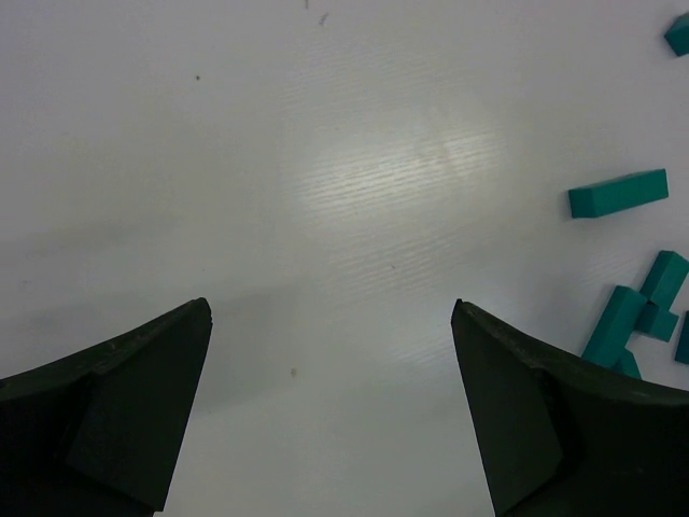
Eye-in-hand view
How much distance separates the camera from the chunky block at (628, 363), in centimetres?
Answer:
About 36.7 centimetres.
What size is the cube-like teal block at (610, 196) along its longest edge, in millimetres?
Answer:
Probably 81 millimetres.
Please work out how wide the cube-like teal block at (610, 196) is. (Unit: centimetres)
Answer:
That'd be about 2.5 centimetres.
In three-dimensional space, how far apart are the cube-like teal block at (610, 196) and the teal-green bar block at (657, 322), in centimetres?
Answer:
Roughly 11.9 centimetres.
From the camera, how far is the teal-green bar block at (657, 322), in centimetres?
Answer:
It's roughly 35.5 centimetres from the lens.
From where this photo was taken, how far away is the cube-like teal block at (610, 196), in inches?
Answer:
Maybe 13.1 inches.
